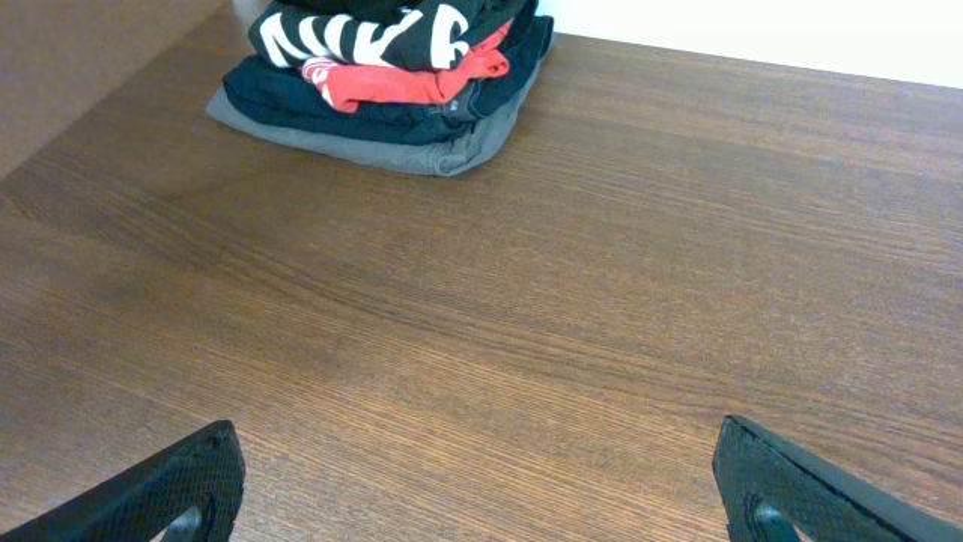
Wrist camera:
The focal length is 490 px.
- Give the lateral move that would center the gripper on the grey garment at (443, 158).
- left by 34 mm
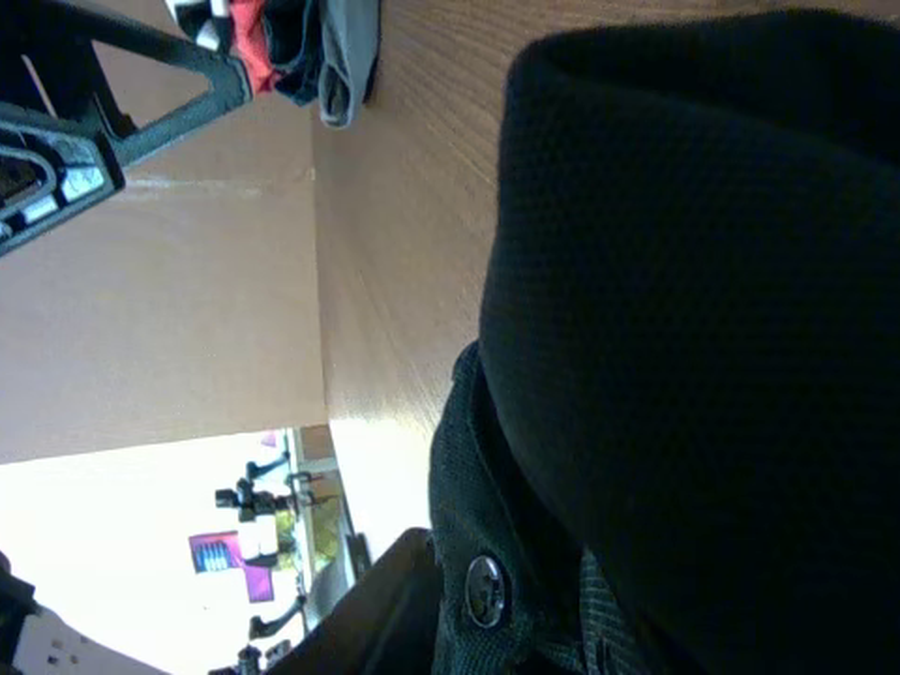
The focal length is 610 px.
- Give the lateral move that would center the gripper on the black fabric at (797, 344).
- right by 28 mm
